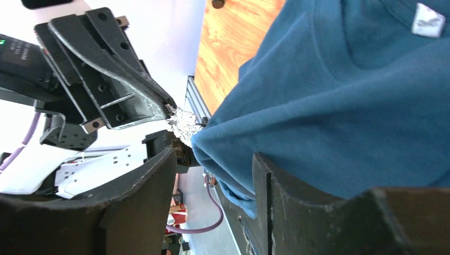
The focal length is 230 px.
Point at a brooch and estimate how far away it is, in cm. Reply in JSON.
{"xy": [183, 123], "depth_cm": 16.3}
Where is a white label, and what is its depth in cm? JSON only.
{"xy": [427, 20], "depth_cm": 15.1}
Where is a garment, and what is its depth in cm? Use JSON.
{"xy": [329, 106], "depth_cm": 13.7}
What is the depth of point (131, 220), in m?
0.080
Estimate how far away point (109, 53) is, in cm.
18.7
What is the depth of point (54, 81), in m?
0.249
